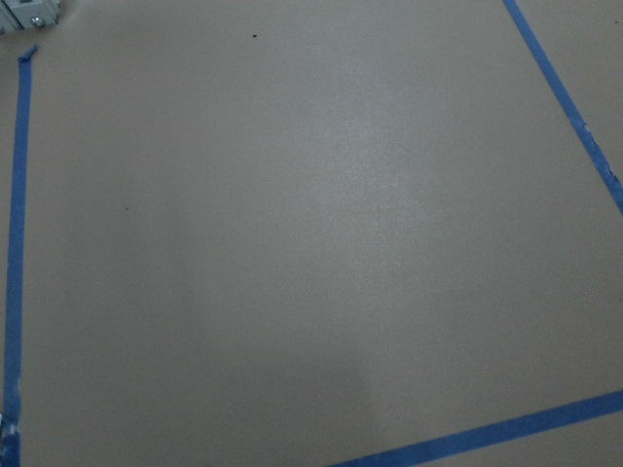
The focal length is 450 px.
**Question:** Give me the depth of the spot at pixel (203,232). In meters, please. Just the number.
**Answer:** 0.298

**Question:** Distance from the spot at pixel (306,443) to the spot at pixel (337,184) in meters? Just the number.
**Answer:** 0.163

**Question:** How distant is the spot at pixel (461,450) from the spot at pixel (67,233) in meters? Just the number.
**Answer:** 0.277

